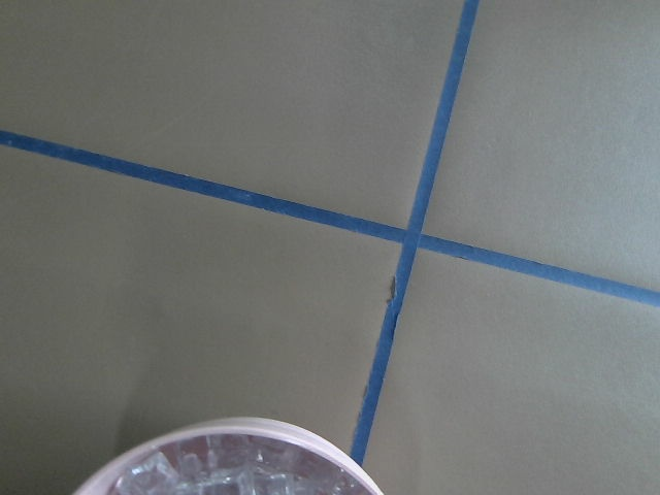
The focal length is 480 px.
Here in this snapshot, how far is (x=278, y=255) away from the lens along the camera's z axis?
0.336 m

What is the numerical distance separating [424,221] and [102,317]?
9.28 inches

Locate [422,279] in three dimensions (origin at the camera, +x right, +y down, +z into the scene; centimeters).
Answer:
(6.4, 2.4, 33.5)

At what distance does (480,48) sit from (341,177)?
135 millimetres

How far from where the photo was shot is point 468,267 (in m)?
0.336

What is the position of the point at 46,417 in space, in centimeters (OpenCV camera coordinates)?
(-19.8, 12.0, 33.2)

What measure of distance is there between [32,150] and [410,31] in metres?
0.281

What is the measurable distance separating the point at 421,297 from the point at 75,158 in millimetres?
263

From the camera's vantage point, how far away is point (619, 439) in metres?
0.333

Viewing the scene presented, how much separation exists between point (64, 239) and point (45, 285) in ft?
0.113

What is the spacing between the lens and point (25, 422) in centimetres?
33.1

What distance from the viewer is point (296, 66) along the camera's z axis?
0.338 m

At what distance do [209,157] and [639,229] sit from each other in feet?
1.011

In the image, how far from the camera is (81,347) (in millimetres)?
333

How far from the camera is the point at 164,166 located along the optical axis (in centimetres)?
33.7

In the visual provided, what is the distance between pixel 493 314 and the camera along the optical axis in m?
0.335

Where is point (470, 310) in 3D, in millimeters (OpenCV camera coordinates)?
(98, 46, 335)

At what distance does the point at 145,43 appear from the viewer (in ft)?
1.111
